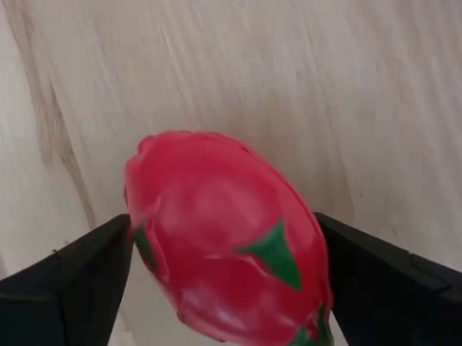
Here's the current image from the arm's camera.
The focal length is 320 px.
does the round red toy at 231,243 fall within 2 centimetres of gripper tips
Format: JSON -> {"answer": false}
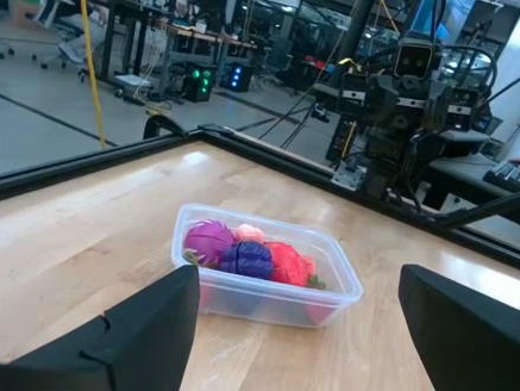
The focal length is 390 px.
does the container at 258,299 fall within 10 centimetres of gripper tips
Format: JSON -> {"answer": false}
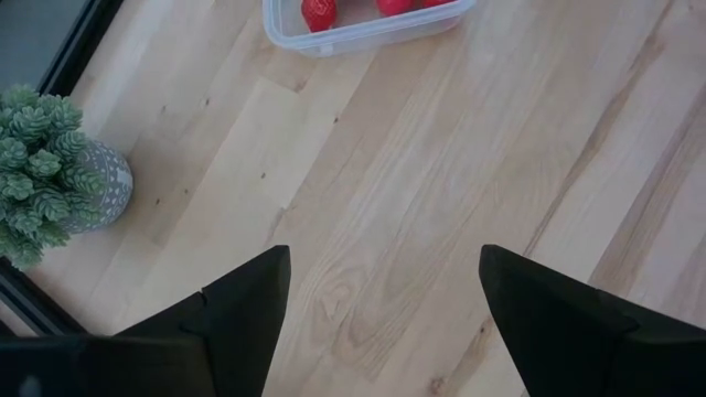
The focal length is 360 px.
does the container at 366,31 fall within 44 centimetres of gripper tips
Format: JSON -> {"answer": true}
